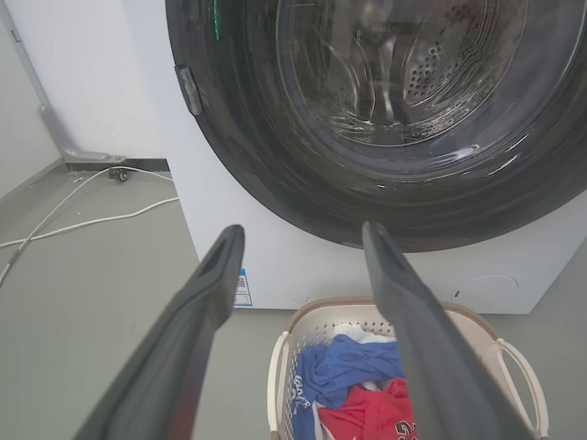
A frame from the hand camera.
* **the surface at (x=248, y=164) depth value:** 35.2 cm
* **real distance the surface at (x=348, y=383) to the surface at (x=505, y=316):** 38.9 cm
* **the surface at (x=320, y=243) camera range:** 46.4 cm
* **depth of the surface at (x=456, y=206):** 35.3 cm
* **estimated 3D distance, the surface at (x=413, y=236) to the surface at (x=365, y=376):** 21.4 cm
